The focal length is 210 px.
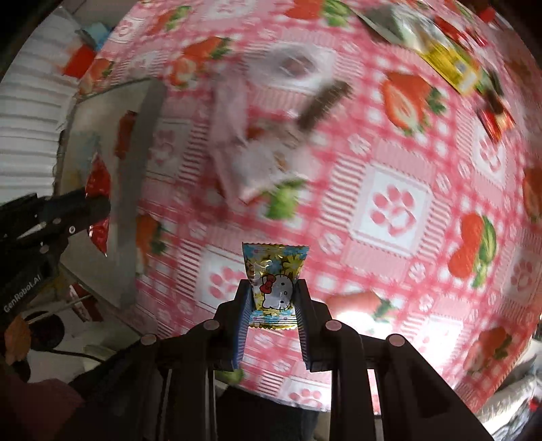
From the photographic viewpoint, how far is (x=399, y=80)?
0.15 m

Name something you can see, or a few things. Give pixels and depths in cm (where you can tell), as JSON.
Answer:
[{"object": "box", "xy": [136, 190], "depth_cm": 21.7}, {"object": "clear wrapper", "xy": [291, 64]}, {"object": "brown bar", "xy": [325, 105], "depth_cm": 17.4}]

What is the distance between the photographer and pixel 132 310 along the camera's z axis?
24.7 centimetres

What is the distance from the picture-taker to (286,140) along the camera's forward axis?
0.18 m

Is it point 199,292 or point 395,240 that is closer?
point 395,240

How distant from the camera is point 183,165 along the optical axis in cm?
20.7

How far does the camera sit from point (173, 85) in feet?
0.65

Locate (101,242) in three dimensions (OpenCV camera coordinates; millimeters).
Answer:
(-157, 12, 145)

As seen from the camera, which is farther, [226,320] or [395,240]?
[395,240]

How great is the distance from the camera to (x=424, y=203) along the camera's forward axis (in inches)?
6.57

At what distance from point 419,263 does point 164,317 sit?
0.31m

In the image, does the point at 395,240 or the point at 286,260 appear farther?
the point at 395,240

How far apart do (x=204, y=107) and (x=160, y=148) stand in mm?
71

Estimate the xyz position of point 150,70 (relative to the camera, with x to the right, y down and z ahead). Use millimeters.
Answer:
(-178, -235, 202)

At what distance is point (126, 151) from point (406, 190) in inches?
12.42

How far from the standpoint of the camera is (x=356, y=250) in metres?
0.19

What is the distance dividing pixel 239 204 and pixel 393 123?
17.6 cm

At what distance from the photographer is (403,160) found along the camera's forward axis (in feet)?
0.55
